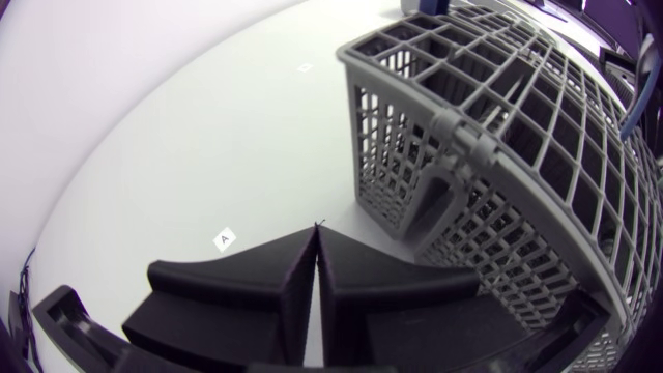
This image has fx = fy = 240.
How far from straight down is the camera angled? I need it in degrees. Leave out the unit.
30
